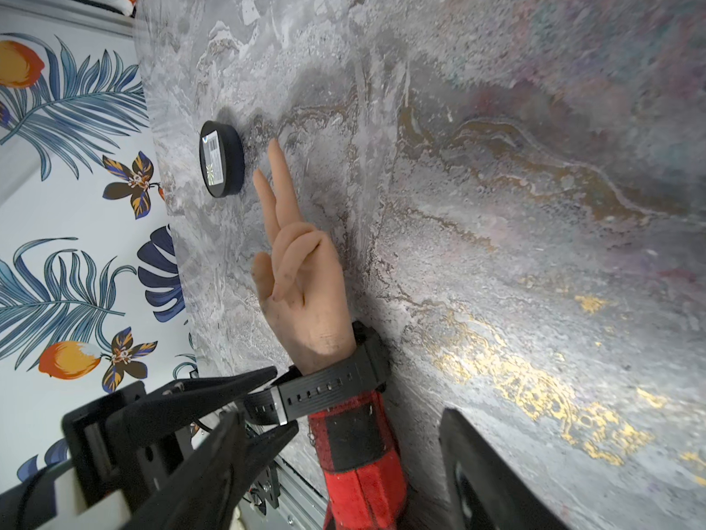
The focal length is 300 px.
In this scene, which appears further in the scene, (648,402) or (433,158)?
(433,158)

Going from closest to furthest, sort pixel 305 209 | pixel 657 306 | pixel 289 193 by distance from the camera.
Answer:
pixel 657 306 → pixel 289 193 → pixel 305 209

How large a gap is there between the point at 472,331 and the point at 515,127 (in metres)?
0.102

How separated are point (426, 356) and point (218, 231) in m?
0.348

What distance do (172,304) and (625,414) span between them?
0.774 metres

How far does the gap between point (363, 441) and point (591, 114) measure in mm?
195

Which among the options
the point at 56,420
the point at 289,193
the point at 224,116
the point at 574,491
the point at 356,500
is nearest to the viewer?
the point at 574,491

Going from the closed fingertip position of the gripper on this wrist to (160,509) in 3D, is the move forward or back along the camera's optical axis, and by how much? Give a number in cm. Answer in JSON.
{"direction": "back", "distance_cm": 3.6}

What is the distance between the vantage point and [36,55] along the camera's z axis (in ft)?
1.697

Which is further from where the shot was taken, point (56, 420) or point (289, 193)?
point (56, 420)

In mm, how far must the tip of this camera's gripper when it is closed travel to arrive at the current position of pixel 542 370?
111

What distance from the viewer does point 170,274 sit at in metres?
0.680

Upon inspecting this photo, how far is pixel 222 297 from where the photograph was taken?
1.504 feet

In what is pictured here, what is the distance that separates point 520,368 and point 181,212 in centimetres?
57.5

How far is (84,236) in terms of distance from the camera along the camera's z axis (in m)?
0.575

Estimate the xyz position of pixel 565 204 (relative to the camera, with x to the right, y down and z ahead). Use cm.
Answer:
(9.3, -2.5, 13.3)

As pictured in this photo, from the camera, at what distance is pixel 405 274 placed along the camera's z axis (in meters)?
0.200

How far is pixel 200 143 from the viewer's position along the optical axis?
0.357 m

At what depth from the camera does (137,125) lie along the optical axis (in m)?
0.622

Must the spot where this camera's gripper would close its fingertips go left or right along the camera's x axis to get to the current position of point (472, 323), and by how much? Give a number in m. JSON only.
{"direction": "right", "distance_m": 0.071}

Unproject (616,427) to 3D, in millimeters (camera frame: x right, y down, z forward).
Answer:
(115, 66, 135)

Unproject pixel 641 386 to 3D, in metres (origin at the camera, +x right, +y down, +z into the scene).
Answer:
(0.118, 0.046, 0.126)

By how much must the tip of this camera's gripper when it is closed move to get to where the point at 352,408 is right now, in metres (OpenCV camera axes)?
(0.001, 0.036, 0.093)

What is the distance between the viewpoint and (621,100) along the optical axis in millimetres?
115

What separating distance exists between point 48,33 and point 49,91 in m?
0.099

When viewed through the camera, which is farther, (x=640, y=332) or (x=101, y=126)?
(x=101, y=126)

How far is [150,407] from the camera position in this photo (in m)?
0.168
